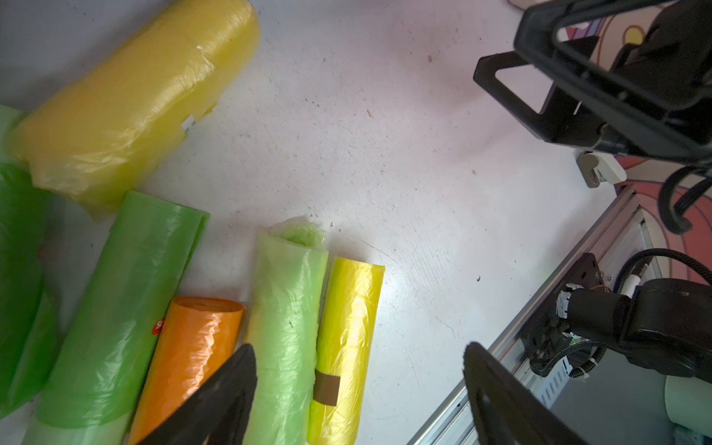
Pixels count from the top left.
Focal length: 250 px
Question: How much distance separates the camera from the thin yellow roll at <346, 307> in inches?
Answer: 7.5 inches

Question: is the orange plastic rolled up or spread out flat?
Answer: the orange plastic is rolled up.

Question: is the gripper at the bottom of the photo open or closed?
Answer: it's open

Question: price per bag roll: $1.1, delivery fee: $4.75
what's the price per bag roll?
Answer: $1.1 per roll

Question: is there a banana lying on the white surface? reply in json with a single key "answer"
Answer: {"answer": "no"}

